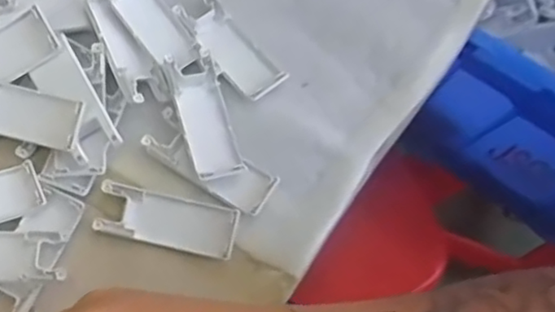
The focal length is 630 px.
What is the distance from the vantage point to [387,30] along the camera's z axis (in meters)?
0.560

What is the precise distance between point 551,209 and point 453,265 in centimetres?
43.1

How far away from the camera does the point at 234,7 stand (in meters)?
0.535

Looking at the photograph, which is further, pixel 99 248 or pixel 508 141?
pixel 508 141

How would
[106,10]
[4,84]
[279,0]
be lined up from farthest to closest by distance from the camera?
[279,0], [106,10], [4,84]

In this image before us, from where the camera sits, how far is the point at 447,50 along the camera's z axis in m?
0.557

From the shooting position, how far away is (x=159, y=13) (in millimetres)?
517

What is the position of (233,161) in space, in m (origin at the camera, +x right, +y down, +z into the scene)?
(-0.034, 0.004, 0.480)

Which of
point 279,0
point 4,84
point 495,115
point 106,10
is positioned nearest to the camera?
point 4,84

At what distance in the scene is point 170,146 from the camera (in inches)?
18.76

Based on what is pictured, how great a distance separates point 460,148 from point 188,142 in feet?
1.378

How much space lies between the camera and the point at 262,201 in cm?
47.8

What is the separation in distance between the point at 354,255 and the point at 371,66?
23.6 cm

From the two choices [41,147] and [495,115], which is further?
[495,115]

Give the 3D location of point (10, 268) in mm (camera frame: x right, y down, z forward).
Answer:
(-191, 80, 420)

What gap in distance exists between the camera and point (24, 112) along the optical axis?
448 mm

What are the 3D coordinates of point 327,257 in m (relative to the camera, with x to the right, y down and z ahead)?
(0.052, 0.109, 0.685)

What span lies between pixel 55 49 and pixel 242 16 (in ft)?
0.521

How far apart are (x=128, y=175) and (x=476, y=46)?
1.185ft

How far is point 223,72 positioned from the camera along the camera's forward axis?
19.96 inches

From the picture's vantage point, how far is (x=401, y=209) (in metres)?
0.760

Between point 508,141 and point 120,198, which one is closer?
point 120,198

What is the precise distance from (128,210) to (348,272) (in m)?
0.312
